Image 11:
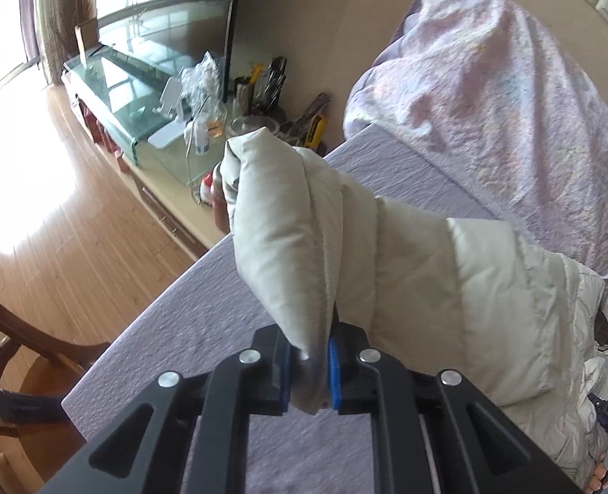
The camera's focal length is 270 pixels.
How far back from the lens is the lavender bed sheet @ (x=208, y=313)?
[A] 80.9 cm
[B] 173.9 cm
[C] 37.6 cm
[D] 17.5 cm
[D] 17.5 cm
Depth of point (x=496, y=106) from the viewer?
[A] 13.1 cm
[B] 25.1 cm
[B] 25.1 cm
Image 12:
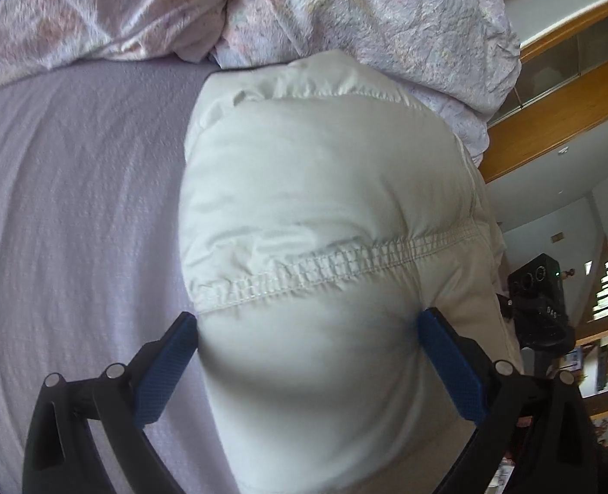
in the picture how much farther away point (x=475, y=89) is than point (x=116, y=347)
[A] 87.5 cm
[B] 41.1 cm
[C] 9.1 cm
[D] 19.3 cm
[D] 19.3 cm
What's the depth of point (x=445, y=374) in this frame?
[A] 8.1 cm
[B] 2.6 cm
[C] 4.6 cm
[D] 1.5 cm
[A] 8.1 cm
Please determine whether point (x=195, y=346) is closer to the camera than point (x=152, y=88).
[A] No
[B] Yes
[B] Yes
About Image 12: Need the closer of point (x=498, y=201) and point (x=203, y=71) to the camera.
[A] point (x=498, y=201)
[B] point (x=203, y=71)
[B] point (x=203, y=71)
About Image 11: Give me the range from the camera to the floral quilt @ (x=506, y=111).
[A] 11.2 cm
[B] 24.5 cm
[B] 24.5 cm
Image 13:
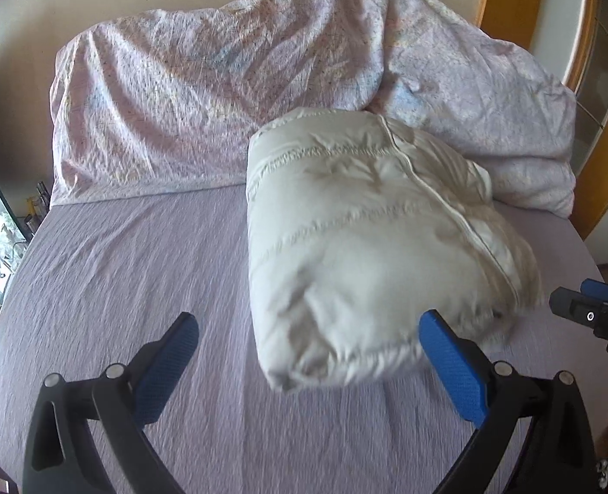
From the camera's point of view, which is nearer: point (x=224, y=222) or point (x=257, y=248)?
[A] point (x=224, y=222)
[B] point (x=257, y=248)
[B] point (x=257, y=248)
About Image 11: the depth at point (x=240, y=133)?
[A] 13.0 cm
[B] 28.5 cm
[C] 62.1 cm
[C] 62.1 cm
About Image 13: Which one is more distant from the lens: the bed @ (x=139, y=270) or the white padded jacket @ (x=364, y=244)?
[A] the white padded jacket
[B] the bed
[B] the bed
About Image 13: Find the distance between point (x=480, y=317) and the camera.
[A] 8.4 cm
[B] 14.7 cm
[B] 14.7 cm
